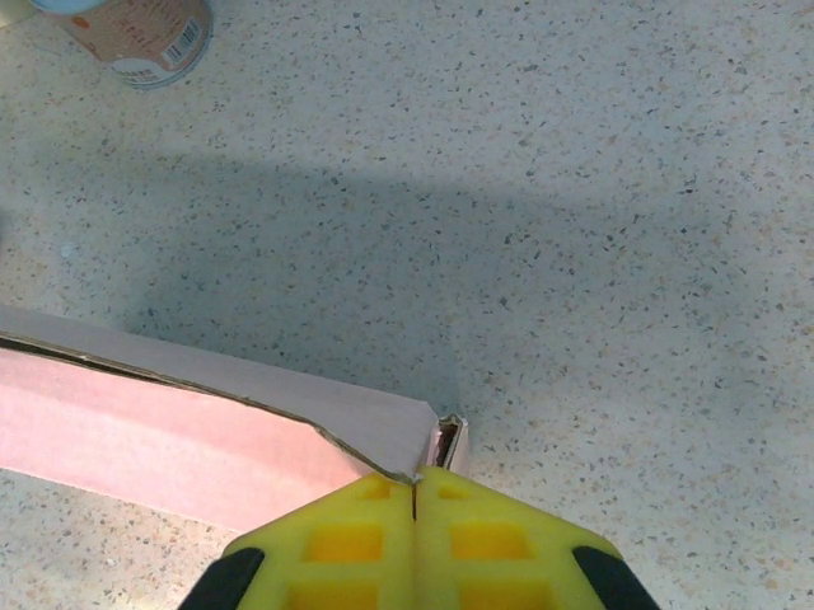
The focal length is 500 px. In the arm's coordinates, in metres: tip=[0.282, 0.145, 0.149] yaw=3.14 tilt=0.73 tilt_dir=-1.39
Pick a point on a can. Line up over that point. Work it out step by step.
Can: at (137, 32)
Going straight down, the gripper lands at: (465, 461)
Offset right in the image ~ -0.165 m
Offset up in the image ~ 0.224 m
Image right, in the arm's axes = (cos(yaw), sin(yaw)) = (cos(3.14), sin(3.14)) = (-1.000, 0.002)
Image up, in the arm's axes = (-sin(yaw), cos(yaw)) = (-0.002, -1.000)
Move = offset right * image right + offset up * image up = -0.165 * (-1.000, 0.002) + 0.224 * (-0.002, -1.000) = (0.165, -0.224) m
Target = tip + move = (0.282, 0.145) + (0.165, -0.224) = (0.447, -0.079) m
Length of the move = sqrt(0.165**2 + (-0.224)**2) = 0.278 m
Lined up before the move (within 0.02 m)? 0.278 >= 0.02, so no
